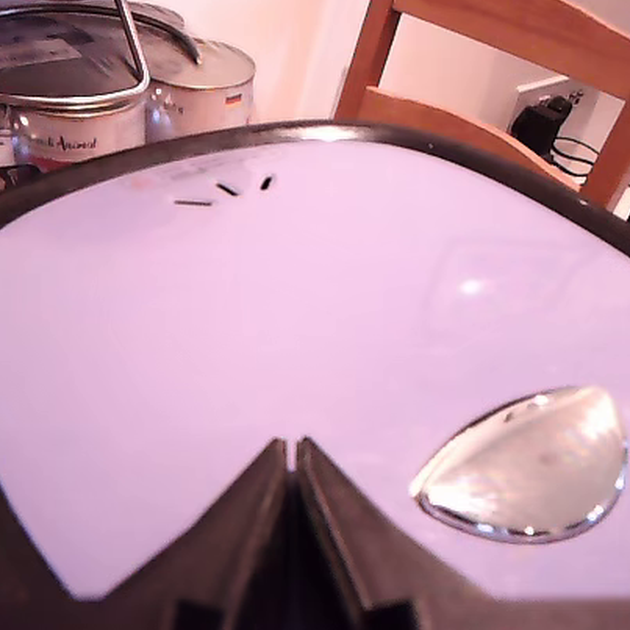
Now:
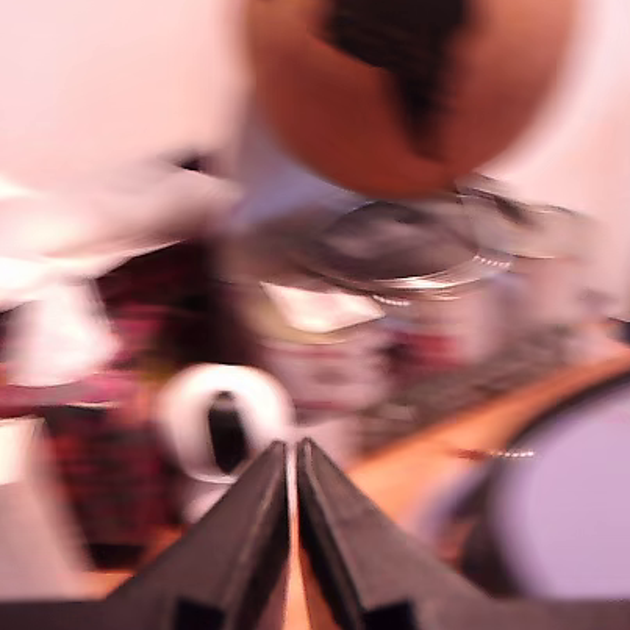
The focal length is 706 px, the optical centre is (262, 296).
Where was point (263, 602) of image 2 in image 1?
on the gripper
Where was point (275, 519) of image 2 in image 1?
on the gripper
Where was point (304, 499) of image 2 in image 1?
on the gripper
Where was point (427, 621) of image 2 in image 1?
on the gripper
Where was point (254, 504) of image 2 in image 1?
on the gripper
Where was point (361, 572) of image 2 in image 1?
on the gripper
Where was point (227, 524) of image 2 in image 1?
on the gripper
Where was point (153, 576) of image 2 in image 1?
on the gripper
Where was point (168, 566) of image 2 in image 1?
on the gripper
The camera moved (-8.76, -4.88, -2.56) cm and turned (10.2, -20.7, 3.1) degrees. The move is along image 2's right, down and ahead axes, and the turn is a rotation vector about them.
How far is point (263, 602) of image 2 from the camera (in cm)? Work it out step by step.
In image 1: it moves with the camera, so can't triangulate
Depth by eye ≈ 9.6 cm
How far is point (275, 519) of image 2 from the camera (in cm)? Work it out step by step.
In image 1: it moves with the camera, so can't triangulate
Depth by eye ≈ 10.4 cm
